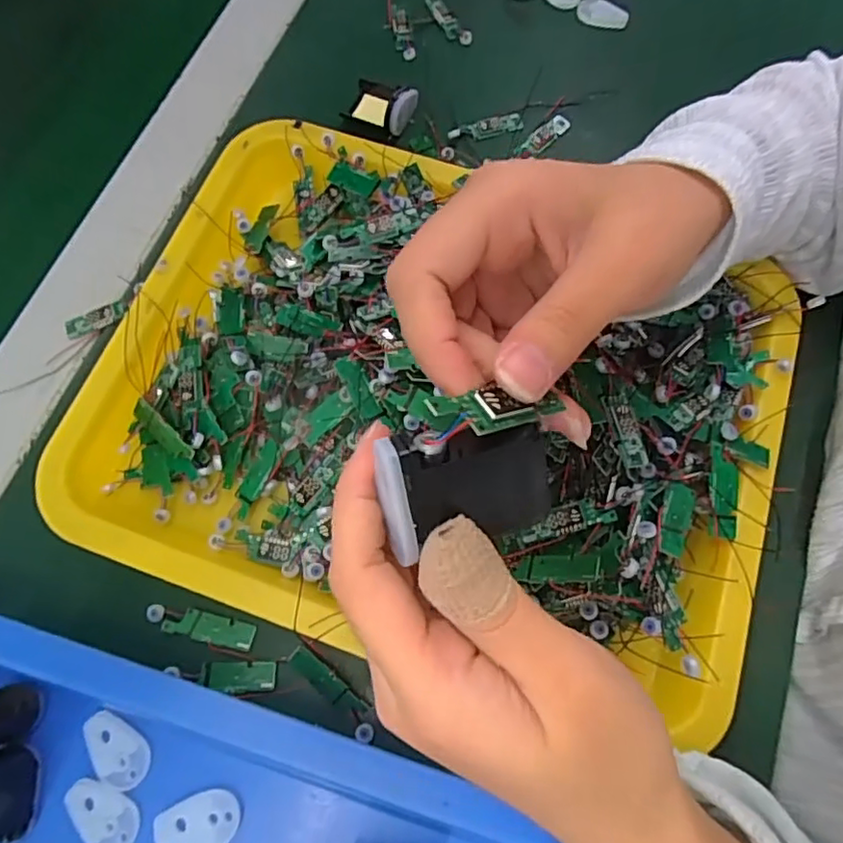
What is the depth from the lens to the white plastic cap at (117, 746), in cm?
26.4
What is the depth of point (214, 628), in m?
0.283
